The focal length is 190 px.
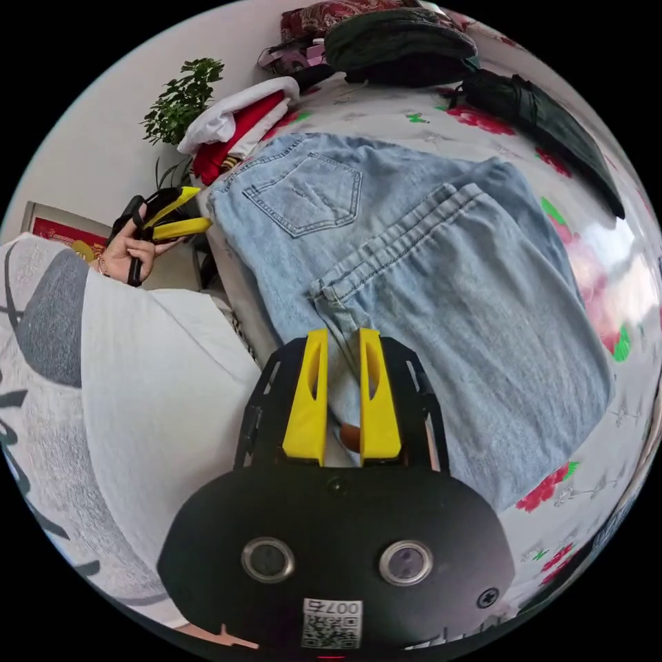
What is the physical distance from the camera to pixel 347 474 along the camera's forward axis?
0.048 m

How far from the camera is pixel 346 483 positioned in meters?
0.046

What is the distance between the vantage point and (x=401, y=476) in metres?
0.046

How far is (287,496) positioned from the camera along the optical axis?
0.140ft

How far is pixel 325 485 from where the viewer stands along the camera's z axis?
45 mm

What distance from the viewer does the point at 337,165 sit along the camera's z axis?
24.1cm

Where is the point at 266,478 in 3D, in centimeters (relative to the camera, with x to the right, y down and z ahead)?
(-1.8, 4.2, 4.7)

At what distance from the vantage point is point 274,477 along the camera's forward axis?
4.7 centimetres

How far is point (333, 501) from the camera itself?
0.135ft

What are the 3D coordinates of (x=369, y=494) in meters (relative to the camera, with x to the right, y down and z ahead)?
(0.011, 0.043, 0.042)

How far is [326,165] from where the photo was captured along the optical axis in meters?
0.247

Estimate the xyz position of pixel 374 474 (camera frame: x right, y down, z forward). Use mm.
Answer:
(13, 39, 47)
